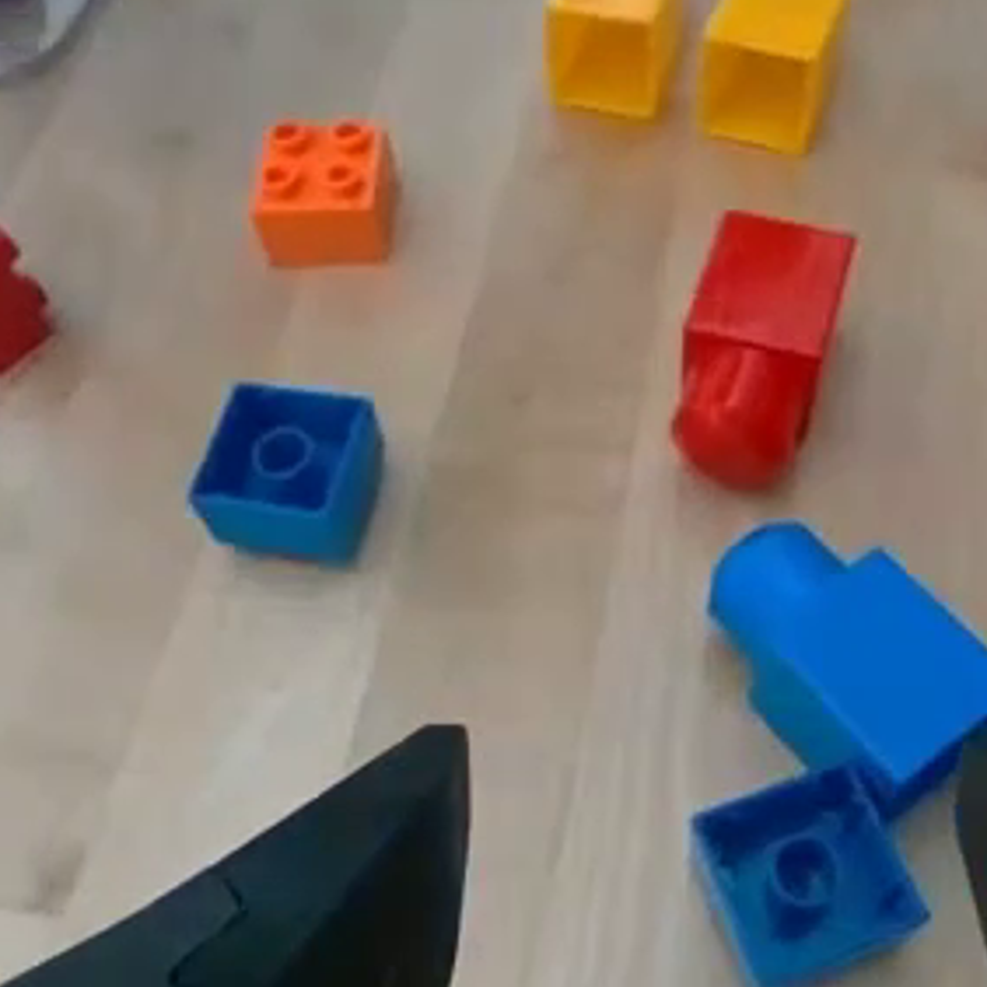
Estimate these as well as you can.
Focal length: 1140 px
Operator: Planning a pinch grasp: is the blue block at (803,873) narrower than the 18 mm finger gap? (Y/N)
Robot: N.
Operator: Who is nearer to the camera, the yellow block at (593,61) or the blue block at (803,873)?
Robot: blue block
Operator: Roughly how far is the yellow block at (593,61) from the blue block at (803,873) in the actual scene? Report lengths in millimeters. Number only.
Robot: 231
